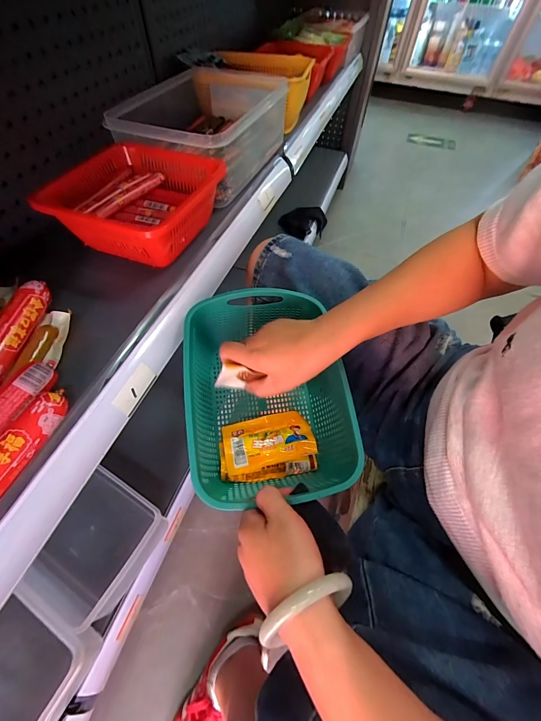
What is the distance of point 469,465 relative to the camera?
0.870 ft

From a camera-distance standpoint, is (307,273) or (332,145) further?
(332,145)

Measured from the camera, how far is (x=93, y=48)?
460mm

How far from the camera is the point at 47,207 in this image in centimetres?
35.1

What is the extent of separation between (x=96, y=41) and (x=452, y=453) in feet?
2.461

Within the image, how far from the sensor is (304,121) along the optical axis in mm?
796

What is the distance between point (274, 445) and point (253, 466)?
36 mm

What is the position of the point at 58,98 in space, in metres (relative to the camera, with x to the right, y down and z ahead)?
(-0.301, -0.372, 0.428)

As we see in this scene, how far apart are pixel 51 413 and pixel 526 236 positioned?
0.437 metres

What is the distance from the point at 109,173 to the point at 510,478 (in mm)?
597

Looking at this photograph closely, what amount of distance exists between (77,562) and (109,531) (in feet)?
0.182

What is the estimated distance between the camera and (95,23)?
457 millimetres

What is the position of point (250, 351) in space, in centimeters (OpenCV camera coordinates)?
(-2.3, -1.0, 33.8)

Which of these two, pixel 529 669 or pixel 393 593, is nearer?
pixel 529 669

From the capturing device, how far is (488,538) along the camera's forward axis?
242 millimetres

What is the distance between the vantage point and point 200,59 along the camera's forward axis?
63.5cm

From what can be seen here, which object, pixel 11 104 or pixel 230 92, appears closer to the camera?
pixel 11 104

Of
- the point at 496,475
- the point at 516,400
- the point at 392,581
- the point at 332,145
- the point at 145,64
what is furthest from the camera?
the point at 332,145

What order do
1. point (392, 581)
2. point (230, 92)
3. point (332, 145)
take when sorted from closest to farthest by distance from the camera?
point (392, 581) < point (230, 92) < point (332, 145)

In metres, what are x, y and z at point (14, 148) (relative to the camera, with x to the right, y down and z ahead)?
(-0.335, -0.278, 0.396)

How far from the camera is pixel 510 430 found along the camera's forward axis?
23.1cm

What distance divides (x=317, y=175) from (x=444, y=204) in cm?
73.1

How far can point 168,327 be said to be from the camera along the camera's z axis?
1.227 feet
